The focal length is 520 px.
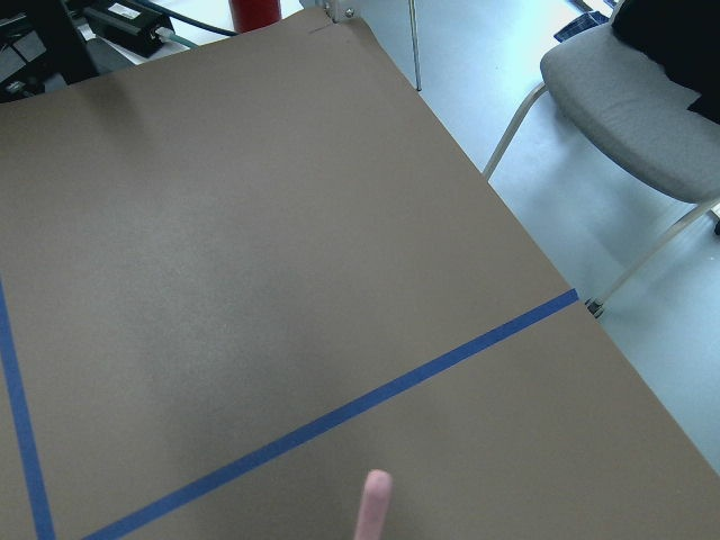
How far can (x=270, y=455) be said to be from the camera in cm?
33.9

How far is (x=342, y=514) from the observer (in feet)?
1.059

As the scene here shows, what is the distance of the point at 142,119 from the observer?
47.9 cm

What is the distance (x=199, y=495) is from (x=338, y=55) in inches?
16.40

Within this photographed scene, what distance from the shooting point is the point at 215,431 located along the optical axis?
0.345 m

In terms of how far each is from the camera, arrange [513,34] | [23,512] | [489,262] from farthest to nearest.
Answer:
[513,34] > [489,262] > [23,512]

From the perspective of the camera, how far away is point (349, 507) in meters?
0.324

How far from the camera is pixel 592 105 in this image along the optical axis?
1080 mm

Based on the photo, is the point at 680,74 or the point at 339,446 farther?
the point at 680,74

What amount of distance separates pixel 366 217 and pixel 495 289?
0.119 meters

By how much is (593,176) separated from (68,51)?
1.456 m

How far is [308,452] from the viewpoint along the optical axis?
1.116 feet

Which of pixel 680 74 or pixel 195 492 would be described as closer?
pixel 195 492

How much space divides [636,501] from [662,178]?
85.5 centimetres

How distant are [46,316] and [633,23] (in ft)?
4.201

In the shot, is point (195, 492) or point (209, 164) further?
point (209, 164)

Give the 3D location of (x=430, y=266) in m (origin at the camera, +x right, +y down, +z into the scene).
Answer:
(0.054, -0.002, 0.409)

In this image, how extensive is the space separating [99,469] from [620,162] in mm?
1056

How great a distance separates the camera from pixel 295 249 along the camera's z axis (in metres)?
0.414

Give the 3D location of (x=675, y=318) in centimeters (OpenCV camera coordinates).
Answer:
(81.9, 13.2, 135.4)

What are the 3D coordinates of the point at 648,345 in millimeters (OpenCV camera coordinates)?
(727, 197, 1315)

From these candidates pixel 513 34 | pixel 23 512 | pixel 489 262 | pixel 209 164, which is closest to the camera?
pixel 23 512

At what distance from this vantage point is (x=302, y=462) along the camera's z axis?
337 mm
